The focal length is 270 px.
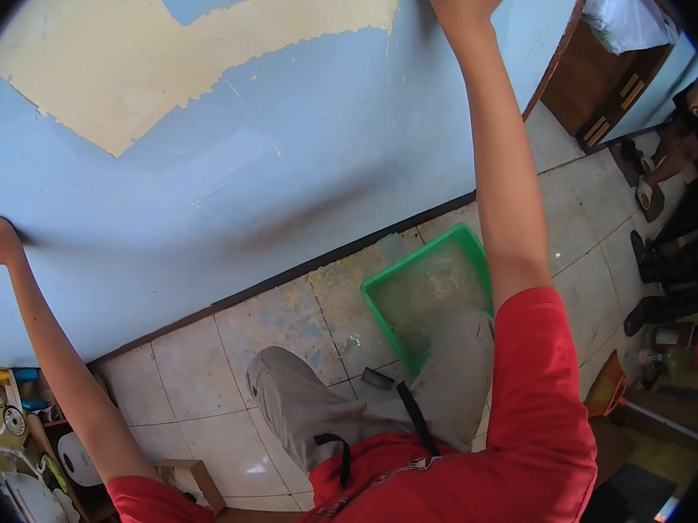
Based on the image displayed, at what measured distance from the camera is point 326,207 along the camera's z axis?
1.733ft

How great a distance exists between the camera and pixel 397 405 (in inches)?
20.59

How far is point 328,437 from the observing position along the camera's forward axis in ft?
1.560

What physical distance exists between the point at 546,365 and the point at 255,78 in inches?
14.27

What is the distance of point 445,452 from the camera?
0.402 meters

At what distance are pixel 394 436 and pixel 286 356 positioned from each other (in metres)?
0.313

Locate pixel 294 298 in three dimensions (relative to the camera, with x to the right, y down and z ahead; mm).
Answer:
(-186, 126, 896)

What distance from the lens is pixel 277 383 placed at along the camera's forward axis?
0.533 m

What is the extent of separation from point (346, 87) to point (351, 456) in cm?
61.7

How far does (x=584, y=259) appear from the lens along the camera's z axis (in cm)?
81.6

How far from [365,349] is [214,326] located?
56.9cm

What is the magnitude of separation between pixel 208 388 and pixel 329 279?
2.118 ft

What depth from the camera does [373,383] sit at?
0.805m

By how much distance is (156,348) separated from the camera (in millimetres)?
922

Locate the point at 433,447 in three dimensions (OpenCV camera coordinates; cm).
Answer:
(17.0, 36.8, 41.9)

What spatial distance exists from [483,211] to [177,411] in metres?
1.289

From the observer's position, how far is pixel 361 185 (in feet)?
1.641

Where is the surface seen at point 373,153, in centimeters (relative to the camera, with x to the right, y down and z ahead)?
(4.0, -17.6, 41.1)
